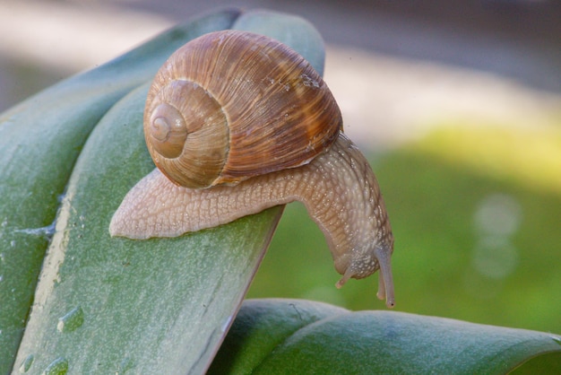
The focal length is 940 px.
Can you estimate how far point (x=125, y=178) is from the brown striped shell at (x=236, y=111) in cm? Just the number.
2.7
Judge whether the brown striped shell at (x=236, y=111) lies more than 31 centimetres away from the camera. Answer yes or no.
No.
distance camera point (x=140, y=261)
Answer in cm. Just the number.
18.0
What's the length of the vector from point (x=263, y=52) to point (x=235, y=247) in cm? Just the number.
4.1
